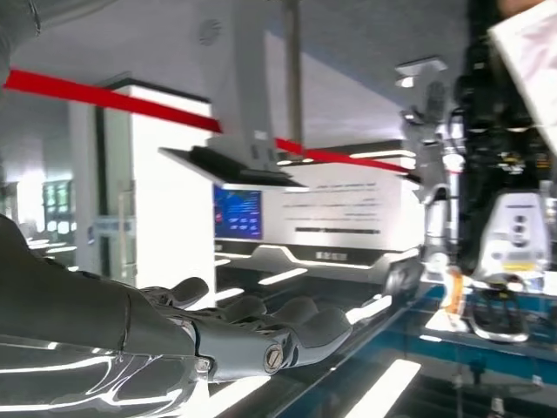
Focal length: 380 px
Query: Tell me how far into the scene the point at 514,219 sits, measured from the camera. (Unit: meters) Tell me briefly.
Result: 1.59 meters or so.
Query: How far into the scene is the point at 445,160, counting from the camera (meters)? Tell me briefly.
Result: Approximately 1.69 meters.
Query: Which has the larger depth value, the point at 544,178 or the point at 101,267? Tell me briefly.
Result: The point at 101,267 lies farther out.
